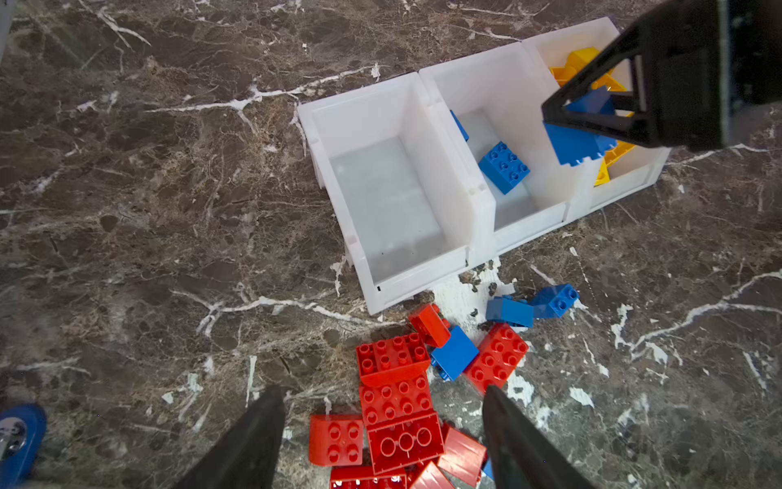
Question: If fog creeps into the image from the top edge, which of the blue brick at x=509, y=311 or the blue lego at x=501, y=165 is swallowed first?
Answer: the blue lego

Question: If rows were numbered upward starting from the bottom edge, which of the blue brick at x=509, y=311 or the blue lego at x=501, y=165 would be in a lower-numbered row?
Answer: the blue brick

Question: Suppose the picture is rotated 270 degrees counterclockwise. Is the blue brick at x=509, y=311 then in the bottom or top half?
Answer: bottom

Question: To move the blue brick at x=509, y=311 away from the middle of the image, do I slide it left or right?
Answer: right

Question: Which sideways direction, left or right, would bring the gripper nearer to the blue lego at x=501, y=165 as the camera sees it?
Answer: right

